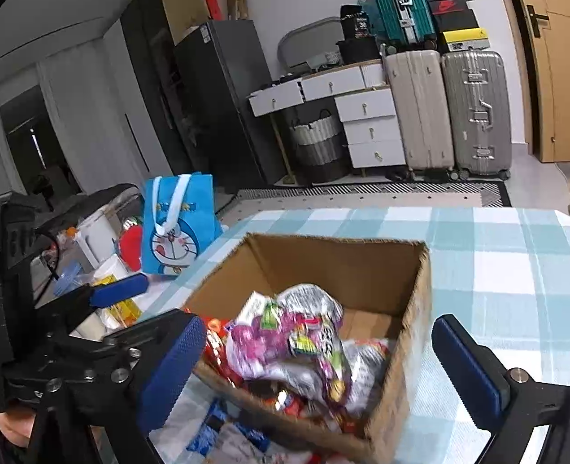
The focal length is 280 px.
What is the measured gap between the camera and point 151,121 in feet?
9.036

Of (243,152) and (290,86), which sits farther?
(243,152)

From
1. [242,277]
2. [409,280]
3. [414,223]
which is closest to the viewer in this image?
[409,280]

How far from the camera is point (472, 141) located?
1.291 m

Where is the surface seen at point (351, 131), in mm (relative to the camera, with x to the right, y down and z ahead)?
(437, -679, 1737)

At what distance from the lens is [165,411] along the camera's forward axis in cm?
6.6

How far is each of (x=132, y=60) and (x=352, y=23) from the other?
2513mm

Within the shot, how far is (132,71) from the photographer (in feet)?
8.057

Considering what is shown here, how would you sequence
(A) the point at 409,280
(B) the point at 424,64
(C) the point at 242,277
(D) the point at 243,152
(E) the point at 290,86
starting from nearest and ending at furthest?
1. (A) the point at 409,280
2. (C) the point at 242,277
3. (B) the point at 424,64
4. (E) the point at 290,86
5. (D) the point at 243,152

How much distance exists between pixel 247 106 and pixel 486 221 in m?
2.067

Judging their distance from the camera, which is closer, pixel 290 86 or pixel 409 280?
pixel 409 280

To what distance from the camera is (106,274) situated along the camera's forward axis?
0.604 m

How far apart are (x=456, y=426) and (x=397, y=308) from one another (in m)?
0.142

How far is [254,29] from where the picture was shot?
75.94 inches

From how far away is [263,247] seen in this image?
327 millimetres

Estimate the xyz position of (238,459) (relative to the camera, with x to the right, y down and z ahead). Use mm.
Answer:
(-39, 157, 142)

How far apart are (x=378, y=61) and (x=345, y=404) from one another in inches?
67.90

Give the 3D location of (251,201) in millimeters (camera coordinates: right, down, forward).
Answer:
(-280, -251, 2303)

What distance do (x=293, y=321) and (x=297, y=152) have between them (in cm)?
199.2

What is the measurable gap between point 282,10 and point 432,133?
162.3cm

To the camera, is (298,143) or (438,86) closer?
(438,86)

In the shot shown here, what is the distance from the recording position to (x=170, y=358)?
2.97 inches

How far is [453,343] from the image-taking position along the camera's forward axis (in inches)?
3.11
